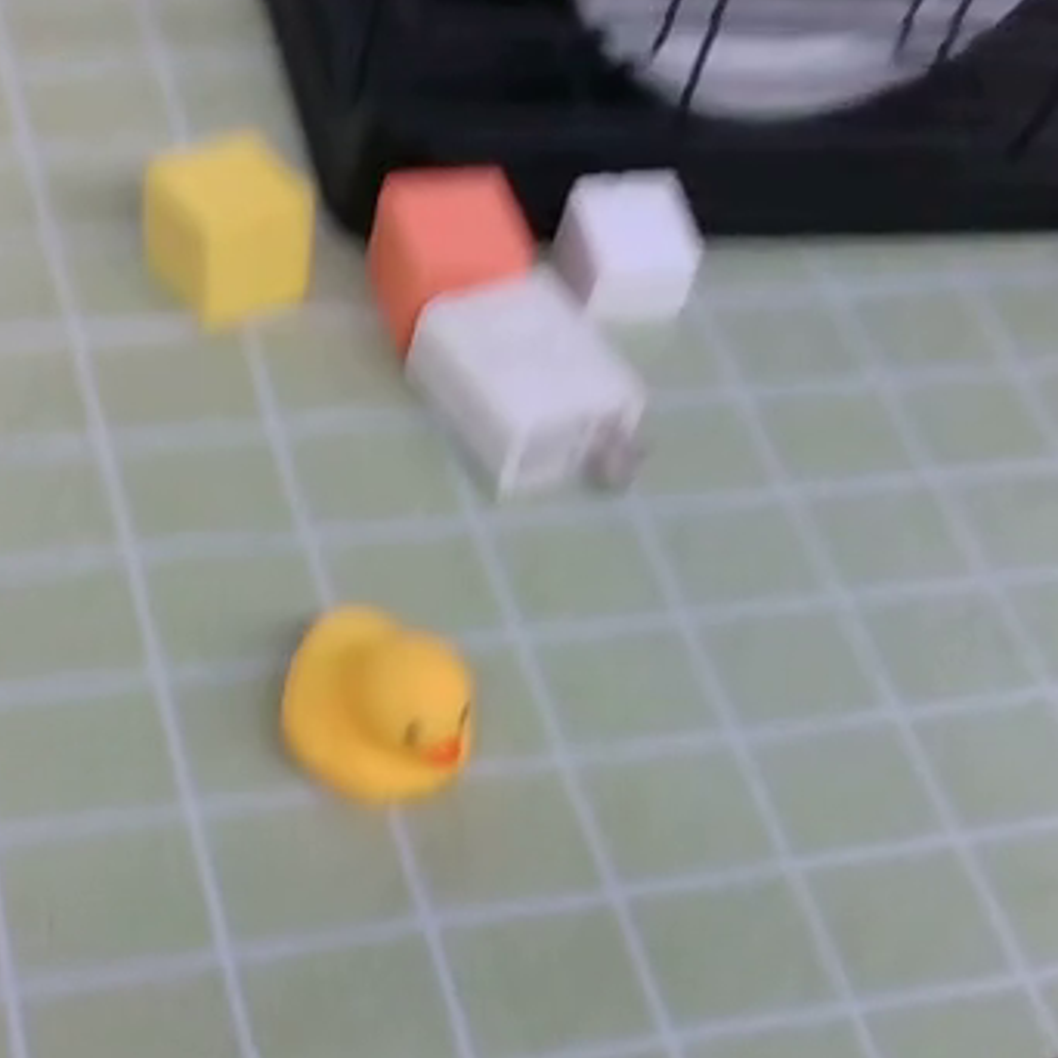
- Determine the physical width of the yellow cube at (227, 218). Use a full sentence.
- The width across the yellow cube at (227, 218) works out to 5.3 cm.
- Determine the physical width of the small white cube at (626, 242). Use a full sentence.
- The width across the small white cube at (626, 242) works out to 4.4 cm.
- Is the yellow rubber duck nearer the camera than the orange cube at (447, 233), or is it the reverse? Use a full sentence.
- Out of the yellow rubber duck and the orange cube at (447, 233), closest to the camera is the yellow rubber duck.
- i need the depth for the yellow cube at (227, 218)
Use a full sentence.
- The yellow cube at (227, 218) sits 51.2 cm from the camera.
